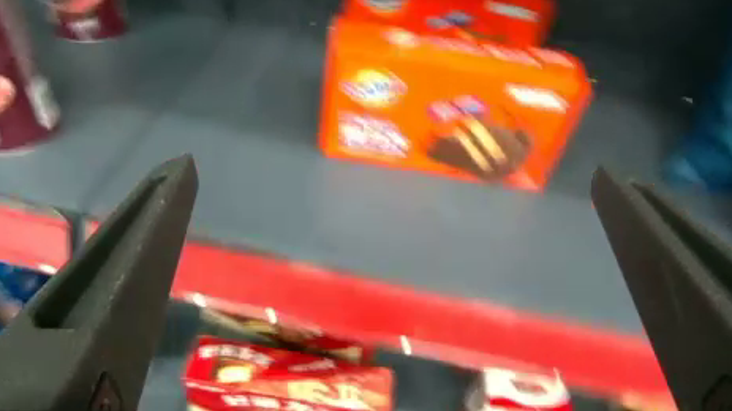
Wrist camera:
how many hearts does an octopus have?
an octopus has three hearts.
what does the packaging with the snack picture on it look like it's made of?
it looks like printed cardboard.
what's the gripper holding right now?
nothing, it's empty
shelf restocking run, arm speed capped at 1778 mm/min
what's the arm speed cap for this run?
1778 mm/min
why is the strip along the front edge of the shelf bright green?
it isn't green, the strip along the shelf edge is red.
Which is closer to where the photo was taken from, point (x=614, y=384) or point (x=710, y=358)? Answer in JSON.
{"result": "point (x=710, y=358)"}
Can you tell if point (x=411, y=384) is closer to the camera than point (x=81, y=226)? Answer in JSON.
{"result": false}
